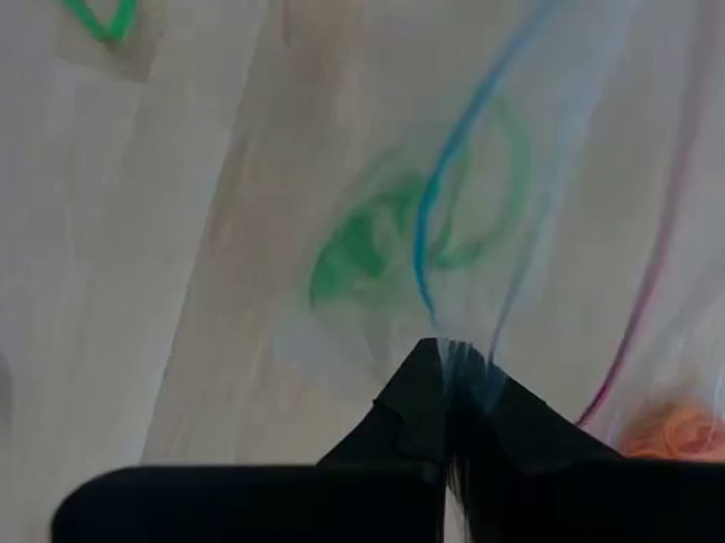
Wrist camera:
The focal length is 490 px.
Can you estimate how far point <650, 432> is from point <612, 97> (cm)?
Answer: roughly 18.0 cm
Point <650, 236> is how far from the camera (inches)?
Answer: roughly 9.9 in
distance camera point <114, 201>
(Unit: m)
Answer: roughly 0.235 m
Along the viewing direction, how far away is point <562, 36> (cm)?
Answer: roughly 24.3 cm
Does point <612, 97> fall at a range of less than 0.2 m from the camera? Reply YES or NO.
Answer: NO
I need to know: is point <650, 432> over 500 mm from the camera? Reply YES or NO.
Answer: NO
